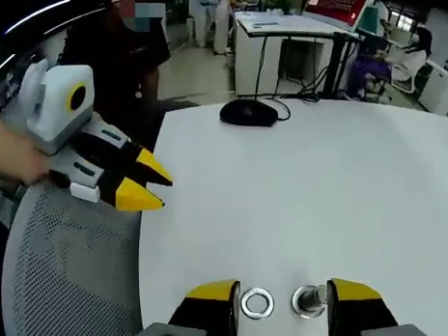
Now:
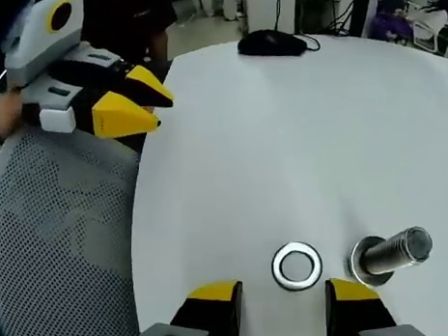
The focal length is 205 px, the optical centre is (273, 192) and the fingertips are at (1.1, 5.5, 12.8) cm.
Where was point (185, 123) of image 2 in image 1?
[178, 188]
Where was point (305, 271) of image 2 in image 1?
[263, 306]
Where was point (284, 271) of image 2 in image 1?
[249, 306]
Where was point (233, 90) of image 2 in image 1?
[215, 160]
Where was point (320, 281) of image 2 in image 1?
[274, 313]
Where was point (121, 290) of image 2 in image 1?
[125, 320]
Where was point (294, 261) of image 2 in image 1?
[256, 299]
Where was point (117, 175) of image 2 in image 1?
[122, 227]
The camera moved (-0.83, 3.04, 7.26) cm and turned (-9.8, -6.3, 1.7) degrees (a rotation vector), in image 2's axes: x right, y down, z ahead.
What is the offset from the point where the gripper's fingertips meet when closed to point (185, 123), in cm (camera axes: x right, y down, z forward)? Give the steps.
In image 1: (178, 188)
Lens distortion: too large to triangulate
Depth by eye ≈ 21.1 cm
Right of the camera ≈ -10.1 cm
Down from the camera ≈ -8.0 cm
Offset = (right, down, depth) - fingertips = (-10.1, -8.0, 21.1) - (1.1, 5.5, 12.8) = (-11.2, -13.5, 8.3) cm
Between the fingers? no
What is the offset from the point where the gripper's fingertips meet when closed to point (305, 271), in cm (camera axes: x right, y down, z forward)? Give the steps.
In image 1: (263, 306)
Lens distortion: too large to triangulate
Depth by eye ≈ 13.7 cm
Right of the camera ≈ 2.3 cm
Down from the camera ≈ 5.7 cm
Offset = (right, down, depth) - fingertips = (2.3, 5.7, 13.7) - (1.1, 5.5, 12.8) = (1.2, 0.2, 0.9) cm
Between the fingers? maybe
